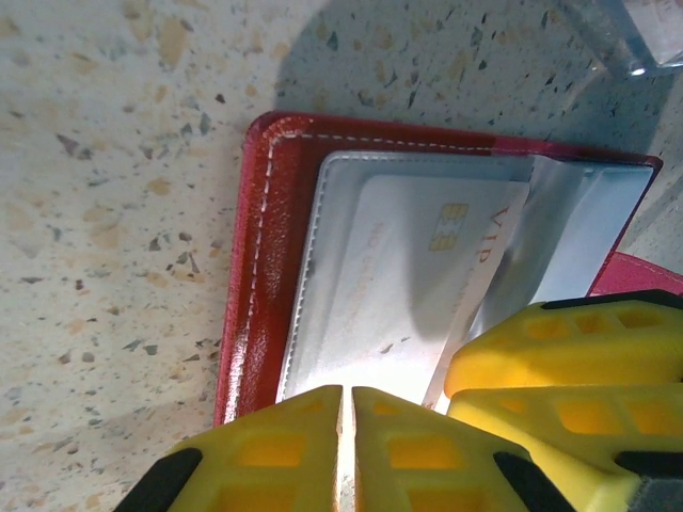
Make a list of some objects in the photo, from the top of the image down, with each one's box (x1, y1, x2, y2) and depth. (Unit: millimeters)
clear plastic container: [556, 0, 683, 77]; 97 mm
red leather card holder: [215, 112, 662, 425]; 62 mm
white plastic card: [281, 153, 533, 402]; 86 mm

